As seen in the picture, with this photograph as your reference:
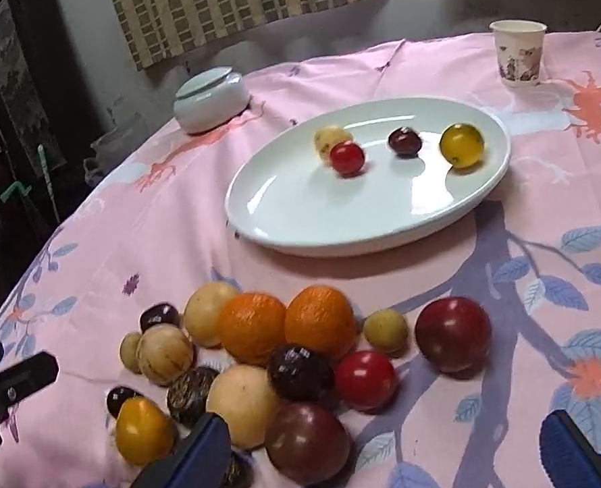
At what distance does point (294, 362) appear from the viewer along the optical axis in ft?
0.664

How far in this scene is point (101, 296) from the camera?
0.403 m

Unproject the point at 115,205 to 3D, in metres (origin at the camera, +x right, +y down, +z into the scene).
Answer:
(-0.282, -0.065, 0.585)

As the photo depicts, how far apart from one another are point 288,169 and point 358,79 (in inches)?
11.64

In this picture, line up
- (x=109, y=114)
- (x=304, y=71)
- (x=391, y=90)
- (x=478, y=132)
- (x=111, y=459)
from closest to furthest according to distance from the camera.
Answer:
(x=111, y=459) → (x=478, y=132) → (x=391, y=90) → (x=304, y=71) → (x=109, y=114)

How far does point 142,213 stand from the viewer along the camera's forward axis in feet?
1.696

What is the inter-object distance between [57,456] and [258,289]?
0.213 metres

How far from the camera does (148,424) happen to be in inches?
8.53

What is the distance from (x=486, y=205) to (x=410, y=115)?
171 millimetres

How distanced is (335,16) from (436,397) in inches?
49.72

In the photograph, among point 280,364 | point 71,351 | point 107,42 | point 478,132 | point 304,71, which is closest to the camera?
point 280,364

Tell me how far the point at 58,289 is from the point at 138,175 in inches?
10.09

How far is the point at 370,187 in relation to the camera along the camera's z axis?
14.29 inches

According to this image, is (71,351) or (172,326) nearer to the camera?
(172,326)

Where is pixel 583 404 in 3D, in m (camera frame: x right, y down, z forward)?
(0.134, 0.075, 0.154)

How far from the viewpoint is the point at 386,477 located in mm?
172

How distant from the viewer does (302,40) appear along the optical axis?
126.0cm

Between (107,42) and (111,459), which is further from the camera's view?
(107,42)

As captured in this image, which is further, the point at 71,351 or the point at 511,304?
the point at 71,351

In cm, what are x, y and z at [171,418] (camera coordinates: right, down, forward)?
(-8.5, 10.5, 23.7)

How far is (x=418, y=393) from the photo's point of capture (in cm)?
20.1

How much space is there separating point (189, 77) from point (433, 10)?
89.4 cm

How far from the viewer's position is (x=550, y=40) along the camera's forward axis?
1.868ft
